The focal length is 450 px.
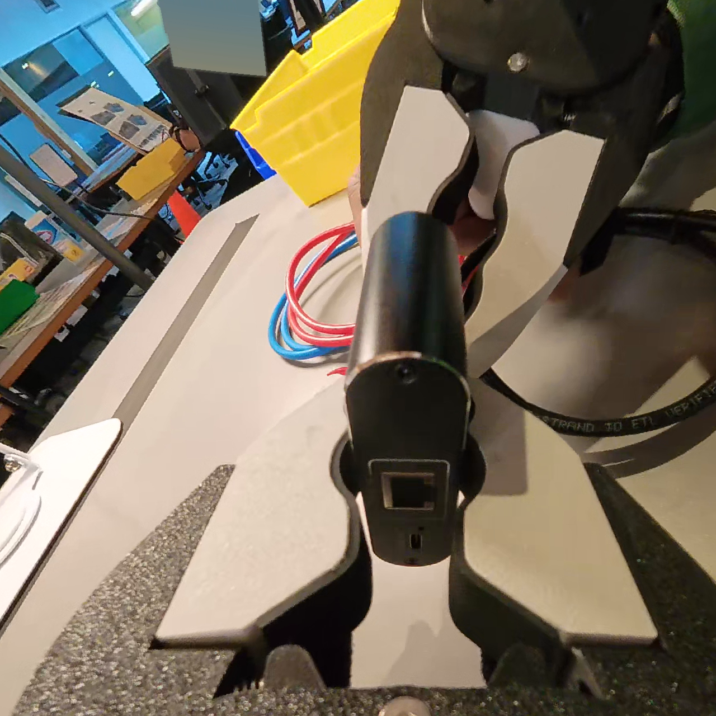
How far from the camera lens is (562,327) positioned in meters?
0.213

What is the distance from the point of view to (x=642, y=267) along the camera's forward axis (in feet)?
0.694

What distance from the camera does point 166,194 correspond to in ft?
7.288

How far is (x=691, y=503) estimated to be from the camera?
13.0cm

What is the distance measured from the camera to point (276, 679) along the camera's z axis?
0.175 feet

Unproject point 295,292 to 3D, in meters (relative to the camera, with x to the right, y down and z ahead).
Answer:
(-0.042, -0.044, 0.341)

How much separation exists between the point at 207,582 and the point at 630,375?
0.175 metres

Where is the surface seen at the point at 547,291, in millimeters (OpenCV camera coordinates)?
(62, -21, 144)

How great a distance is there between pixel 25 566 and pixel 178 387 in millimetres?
171

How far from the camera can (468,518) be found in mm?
75

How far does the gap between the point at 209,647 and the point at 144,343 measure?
21.19 inches

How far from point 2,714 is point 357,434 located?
0.317 meters

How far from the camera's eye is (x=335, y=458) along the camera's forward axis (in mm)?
94

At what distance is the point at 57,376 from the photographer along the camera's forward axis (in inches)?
64.44

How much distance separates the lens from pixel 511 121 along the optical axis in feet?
0.547

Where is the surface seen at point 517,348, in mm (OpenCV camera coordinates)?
(81, -3, 221)
